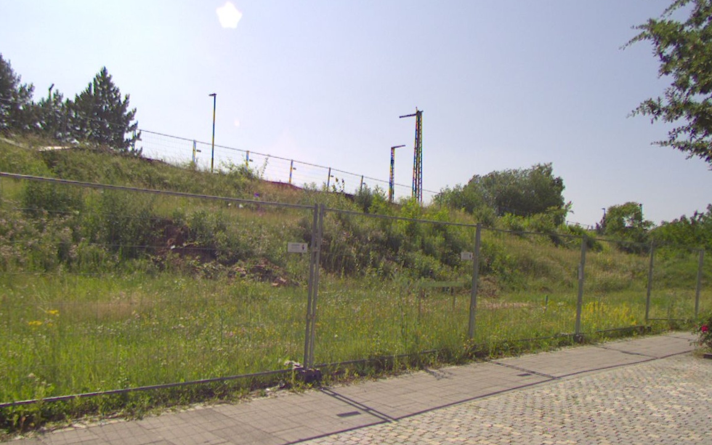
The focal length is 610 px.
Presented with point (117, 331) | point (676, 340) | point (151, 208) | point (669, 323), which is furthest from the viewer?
point (151, 208)

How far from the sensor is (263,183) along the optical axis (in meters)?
32.1

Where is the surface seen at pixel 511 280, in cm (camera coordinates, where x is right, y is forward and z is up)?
(692, 2882, -260)

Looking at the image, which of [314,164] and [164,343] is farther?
[314,164]

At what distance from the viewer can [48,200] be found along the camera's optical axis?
15183 mm

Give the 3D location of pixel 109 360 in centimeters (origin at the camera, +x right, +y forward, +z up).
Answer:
(-233, 549, -126)

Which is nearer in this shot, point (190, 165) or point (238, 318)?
point (238, 318)

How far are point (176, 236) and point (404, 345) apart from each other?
11.8 m

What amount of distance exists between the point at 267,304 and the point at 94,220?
7.03 metres

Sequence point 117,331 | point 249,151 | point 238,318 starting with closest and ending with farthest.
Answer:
point 117,331, point 238,318, point 249,151

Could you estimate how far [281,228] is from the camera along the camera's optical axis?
22.1 meters

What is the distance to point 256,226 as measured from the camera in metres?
20.7

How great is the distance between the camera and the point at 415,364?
841 cm

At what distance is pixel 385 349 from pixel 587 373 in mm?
2760

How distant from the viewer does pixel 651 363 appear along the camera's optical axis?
32.2ft

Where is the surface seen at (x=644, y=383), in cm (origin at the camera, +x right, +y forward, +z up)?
(358, 813, -197)

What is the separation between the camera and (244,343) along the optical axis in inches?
294

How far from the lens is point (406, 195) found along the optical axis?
145 ft

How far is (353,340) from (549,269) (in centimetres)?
2863

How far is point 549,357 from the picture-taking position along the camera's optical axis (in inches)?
379

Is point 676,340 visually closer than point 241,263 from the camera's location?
Yes

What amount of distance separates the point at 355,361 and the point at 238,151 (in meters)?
26.5

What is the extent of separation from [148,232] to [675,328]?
1360 centimetres
